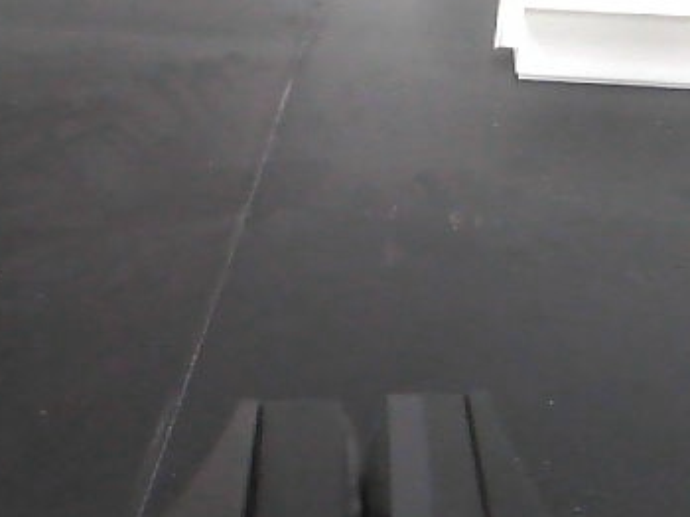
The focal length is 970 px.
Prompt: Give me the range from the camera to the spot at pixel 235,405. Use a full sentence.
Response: From the lens, the spot at pixel 235,405 is about 34.7 centimetres away.

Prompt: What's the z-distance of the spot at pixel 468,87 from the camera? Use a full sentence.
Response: The distance from the camera to the spot at pixel 468,87 is 57.3 centimetres.

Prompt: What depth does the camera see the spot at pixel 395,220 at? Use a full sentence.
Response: From the viewpoint of this photo, the spot at pixel 395,220 is 44.9 centimetres away.

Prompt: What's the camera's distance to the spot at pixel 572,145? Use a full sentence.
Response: From where the picture was taken, the spot at pixel 572,145 is about 51.7 centimetres away.

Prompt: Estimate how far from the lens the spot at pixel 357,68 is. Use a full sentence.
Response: The z-distance from the camera to the spot at pixel 357,68 is 59.5 centimetres.

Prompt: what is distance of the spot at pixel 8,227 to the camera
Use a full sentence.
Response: The image puts the spot at pixel 8,227 at a depth of 43.8 centimetres.

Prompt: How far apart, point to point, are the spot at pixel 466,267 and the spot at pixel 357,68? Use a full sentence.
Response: The Euclidean distance from the spot at pixel 466,267 to the spot at pixel 357,68 measures 21.7 centimetres.

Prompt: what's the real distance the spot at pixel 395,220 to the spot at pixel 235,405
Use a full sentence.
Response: From the spot at pixel 395,220 to the spot at pixel 235,405 it is 13.9 centimetres.

